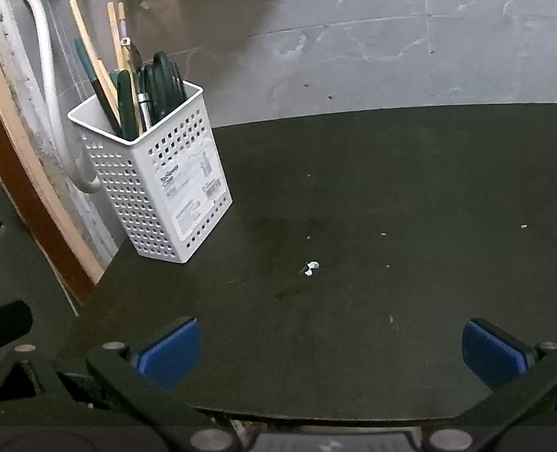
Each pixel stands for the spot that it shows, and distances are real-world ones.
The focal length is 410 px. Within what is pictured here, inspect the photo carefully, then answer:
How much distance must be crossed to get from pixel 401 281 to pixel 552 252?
5.67 inches

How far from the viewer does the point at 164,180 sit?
36.7 cm

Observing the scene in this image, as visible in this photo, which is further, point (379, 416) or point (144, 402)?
point (379, 416)

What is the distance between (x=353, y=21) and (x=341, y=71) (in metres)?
0.081

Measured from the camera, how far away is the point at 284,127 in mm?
607

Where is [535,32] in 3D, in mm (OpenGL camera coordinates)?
(360, 284, -456)

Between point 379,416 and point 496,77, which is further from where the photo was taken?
point 496,77

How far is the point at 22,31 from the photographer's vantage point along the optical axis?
0.543m

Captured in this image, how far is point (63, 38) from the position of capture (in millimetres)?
620

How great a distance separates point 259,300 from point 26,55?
0.584 m

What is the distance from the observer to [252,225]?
43.6 cm

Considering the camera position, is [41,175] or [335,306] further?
[41,175]

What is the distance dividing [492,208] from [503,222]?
0.023 m

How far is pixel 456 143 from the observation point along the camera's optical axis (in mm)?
473

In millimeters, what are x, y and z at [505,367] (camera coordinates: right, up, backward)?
(57, -37, -89)

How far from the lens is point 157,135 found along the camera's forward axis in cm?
34.6

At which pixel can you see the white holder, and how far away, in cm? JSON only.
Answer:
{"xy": [156, 176], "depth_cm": 35.7}

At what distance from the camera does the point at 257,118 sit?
656 millimetres
